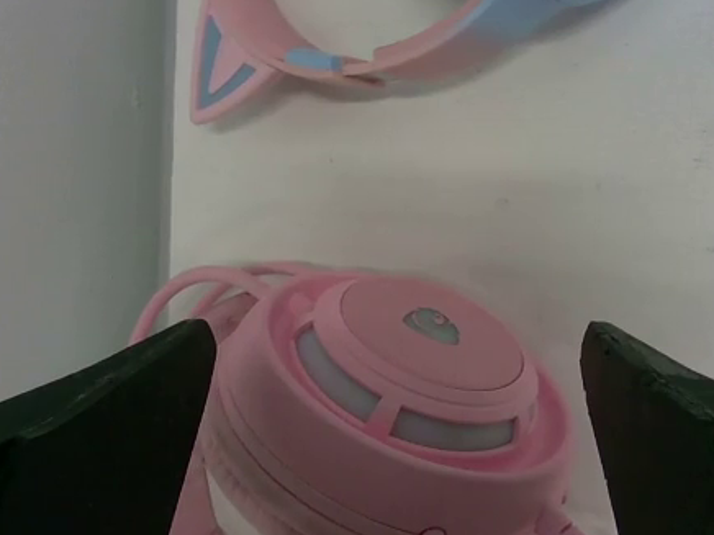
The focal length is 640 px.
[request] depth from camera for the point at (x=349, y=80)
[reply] 230 millimeters.
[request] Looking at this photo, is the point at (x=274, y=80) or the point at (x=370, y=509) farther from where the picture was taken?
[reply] The point at (x=274, y=80).
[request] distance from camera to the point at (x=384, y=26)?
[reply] 239 millimeters.
